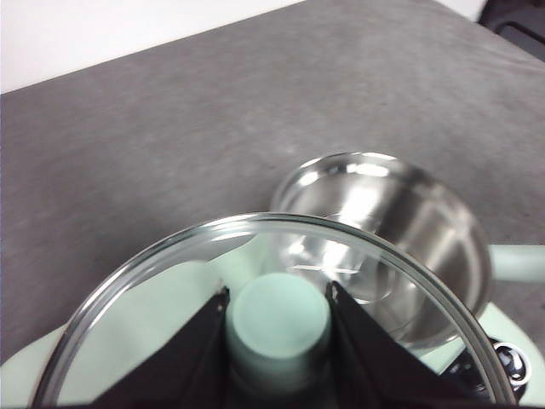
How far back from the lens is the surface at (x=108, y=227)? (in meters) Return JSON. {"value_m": 0.404}
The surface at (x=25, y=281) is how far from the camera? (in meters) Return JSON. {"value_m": 0.361}
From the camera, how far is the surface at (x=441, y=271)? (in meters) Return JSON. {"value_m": 0.297}
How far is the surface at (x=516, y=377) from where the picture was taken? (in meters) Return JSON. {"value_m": 0.292}
